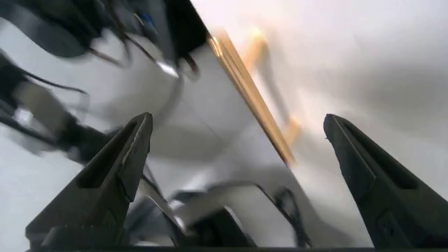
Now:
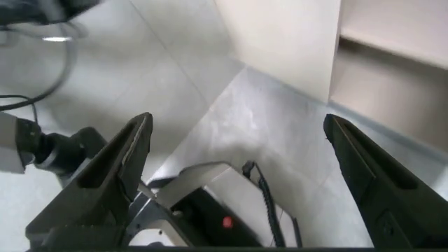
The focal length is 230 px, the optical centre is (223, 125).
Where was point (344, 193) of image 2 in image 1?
out of view
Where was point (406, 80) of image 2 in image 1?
out of view
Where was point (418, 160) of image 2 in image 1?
out of view
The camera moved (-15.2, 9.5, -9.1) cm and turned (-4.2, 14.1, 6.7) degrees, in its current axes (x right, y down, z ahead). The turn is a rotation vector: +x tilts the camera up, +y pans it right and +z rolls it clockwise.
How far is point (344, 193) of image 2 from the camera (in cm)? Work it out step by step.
In image 1: out of view, so can't triangulate
Estimated depth ≈ 74.3 cm
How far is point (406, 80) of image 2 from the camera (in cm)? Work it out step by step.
In image 1: out of view, so can't triangulate
Estimated depth ≈ 68.7 cm
